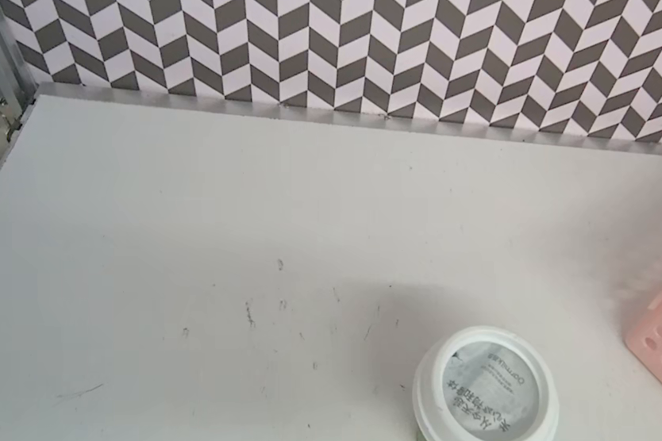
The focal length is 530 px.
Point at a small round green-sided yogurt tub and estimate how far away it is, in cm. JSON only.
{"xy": [483, 387], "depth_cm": 27.4}
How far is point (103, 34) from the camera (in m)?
0.448
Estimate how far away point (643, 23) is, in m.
0.439
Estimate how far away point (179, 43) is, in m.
0.455
